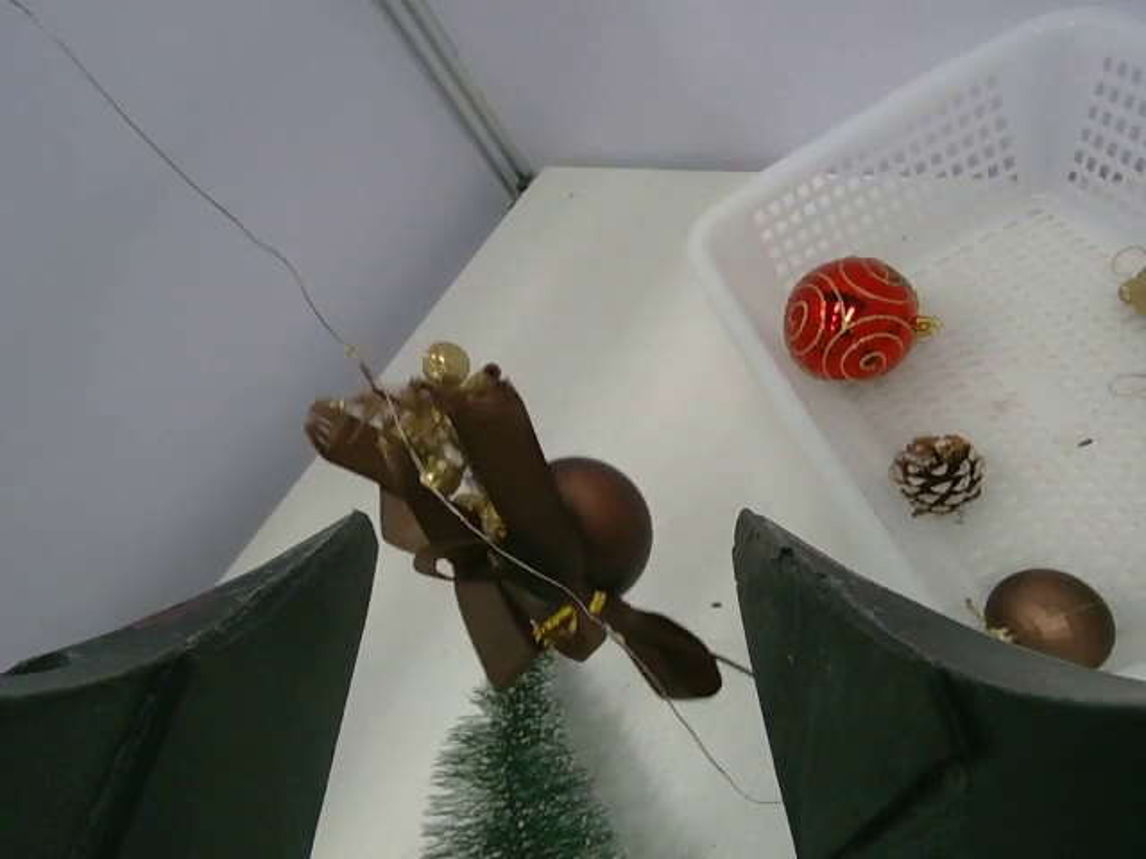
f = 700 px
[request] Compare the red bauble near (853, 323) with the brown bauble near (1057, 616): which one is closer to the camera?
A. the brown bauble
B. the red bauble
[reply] A. the brown bauble
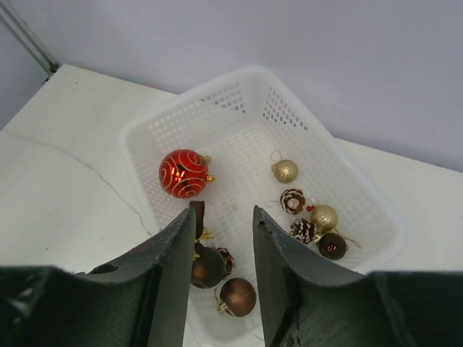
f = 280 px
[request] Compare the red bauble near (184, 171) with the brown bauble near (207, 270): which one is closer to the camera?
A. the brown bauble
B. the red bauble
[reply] A. the brown bauble
